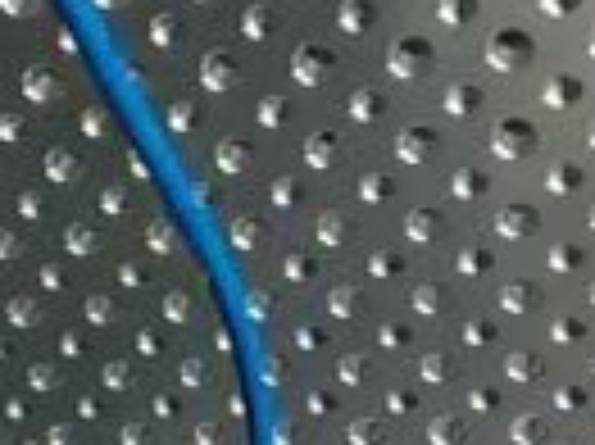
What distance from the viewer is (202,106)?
29.8cm

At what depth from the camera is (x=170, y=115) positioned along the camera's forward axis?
11.84 inches

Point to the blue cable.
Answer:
(120, 88)

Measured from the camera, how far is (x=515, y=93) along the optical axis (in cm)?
28.6

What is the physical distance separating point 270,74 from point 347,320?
0.211 ft

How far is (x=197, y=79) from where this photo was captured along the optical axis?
0.295 metres

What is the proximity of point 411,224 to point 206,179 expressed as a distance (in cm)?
4.7

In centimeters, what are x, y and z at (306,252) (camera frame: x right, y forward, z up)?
(0.2, 31.5, -0.7)

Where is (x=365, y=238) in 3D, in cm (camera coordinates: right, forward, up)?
(1.5, 31.0, -0.4)

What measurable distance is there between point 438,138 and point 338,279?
0.041 m

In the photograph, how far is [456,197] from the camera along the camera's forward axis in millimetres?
301

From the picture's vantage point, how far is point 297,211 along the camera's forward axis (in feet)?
1.013

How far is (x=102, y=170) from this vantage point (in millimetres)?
310

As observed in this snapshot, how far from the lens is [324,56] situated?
0.293m

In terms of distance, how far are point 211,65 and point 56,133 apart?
0.039m
